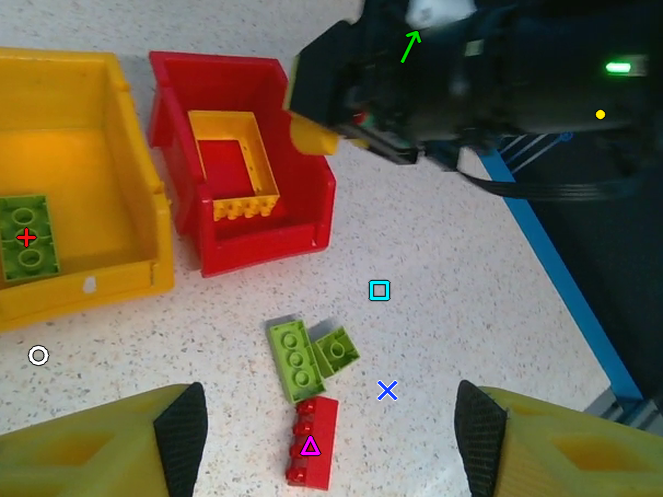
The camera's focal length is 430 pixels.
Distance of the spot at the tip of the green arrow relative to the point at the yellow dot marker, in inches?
3.8 inches.

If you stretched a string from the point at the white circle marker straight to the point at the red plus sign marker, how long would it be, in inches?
3.2 inches.

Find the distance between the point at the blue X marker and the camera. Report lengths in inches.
15.5 inches.

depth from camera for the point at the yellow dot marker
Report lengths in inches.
6.4 inches.

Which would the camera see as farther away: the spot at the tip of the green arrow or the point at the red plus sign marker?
The point at the red plus sign marker.

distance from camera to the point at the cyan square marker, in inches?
17.3 inches.

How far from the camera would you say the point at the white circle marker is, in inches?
11.1 inches.

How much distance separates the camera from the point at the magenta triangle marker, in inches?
12.2 inches.

